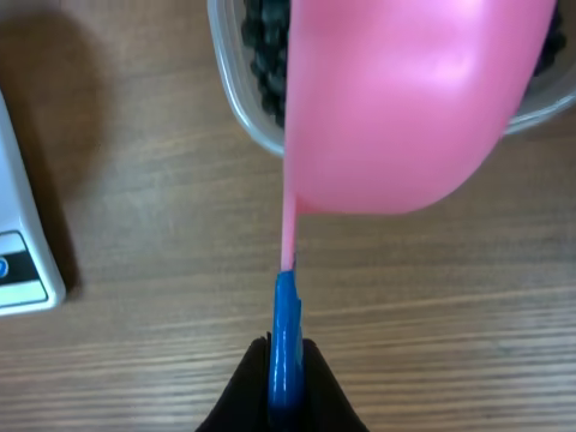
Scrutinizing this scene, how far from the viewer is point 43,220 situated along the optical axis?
11.13 inches

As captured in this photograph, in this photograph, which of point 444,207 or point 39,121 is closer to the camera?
point 444,207

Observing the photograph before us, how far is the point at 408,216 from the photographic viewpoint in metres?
0.241

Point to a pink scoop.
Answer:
(415, 96)

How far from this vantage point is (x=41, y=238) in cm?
27.1

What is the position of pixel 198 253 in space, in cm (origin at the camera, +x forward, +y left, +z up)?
(26.8, 6.2, -2.6)

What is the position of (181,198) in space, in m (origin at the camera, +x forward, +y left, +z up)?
(0.262, 0.072, 0.012)

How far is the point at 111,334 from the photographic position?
0.958 feet

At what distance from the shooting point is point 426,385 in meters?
0.260

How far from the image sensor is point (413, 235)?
24.2cm

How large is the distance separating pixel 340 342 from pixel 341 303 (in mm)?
29

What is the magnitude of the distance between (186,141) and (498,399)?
0.869 ft

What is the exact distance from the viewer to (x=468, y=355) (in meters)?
0.251

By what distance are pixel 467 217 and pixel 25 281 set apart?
301mm

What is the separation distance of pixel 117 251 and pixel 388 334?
197 millimetres

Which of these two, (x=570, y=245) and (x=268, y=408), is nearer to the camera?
(x=268, y=408)

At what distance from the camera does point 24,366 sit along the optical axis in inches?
12.28

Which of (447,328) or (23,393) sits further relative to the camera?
(23,393)
